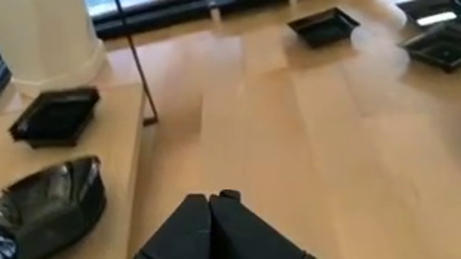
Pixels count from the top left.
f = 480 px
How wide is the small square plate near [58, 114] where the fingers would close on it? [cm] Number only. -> 6.5
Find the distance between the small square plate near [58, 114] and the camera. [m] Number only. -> 0.414
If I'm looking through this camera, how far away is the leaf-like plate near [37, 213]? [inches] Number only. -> 12.0
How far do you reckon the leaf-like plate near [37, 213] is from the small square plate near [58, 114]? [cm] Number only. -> 12.9
